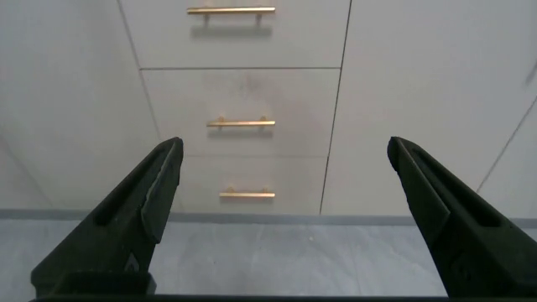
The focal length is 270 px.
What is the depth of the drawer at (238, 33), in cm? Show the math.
Real size ≈ 40.1 cm
Endpoints: (131, 33), (345, 33)
Size in the image = 345 − 131 = 214 px
Distance = focal length × real size ÷ size in the image = 270 × 40.1 ÷ 214 = 50.6 cm
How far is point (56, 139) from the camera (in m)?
0.679
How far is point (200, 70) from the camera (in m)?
0.549
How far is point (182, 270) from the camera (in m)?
0.790
